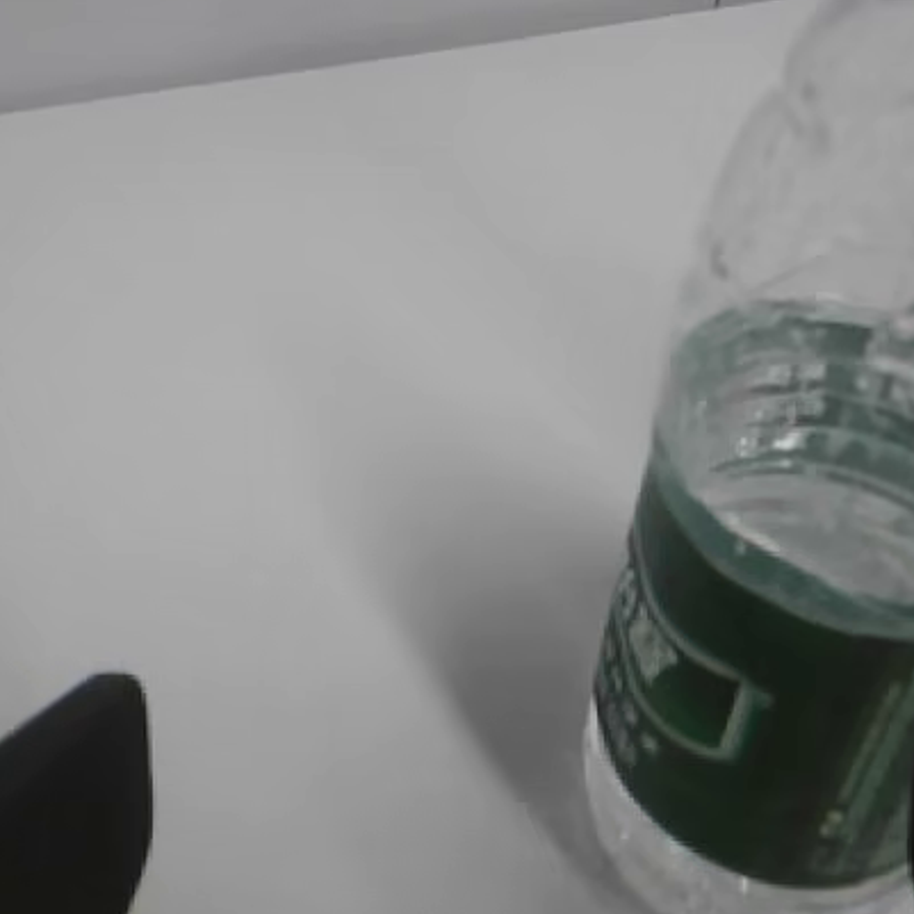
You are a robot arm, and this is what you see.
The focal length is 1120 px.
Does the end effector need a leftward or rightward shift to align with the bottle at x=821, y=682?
right
